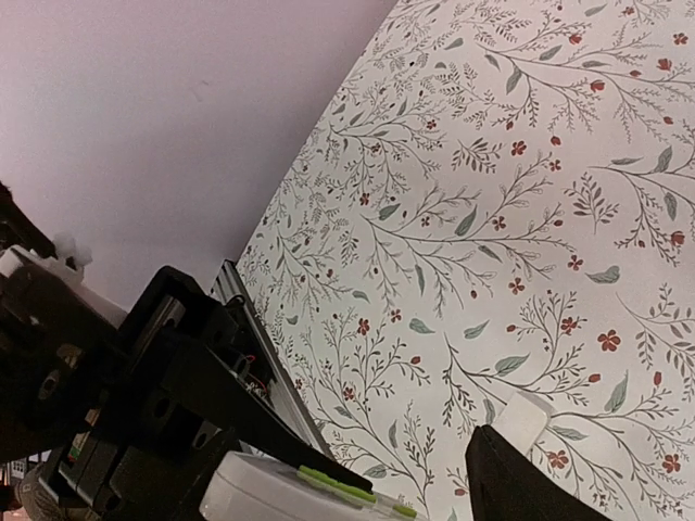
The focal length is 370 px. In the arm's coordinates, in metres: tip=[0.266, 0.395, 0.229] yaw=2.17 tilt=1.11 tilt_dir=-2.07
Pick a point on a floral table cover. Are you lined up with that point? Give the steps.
Floral table cover: at (474, 238)
Spot straight below the gripper: (547, 425)
Offset right in the picture ≈ -0.036 m
Offset up in the picture ≈ 0.178 m
Picture right, in the arm's axes = (cos(yaw), sin(yaw)) = (cos(2.17), sin(2.17)) = (-0.564, 0.826)
Picture up, in the arm's axes = (-sin(yaw), cos(yaw)) = (-0.826, -0.564)
Move = offset right · picture right + offset up · picture up = -0.036 · (-0.564, 0.826) + 0.178 · (-0.826, -0.564) = (-0.127, -0.130) m
Target = tip + move = (0.266, 0.395) + (-0.127, -0.130) = (0.139, 0.265) m
Length of the move = √((-0.127)² + (-0.130)²) = 0.182 m
Lined up (within 0.02 m)? 0.182 ≥ 0.02, so no
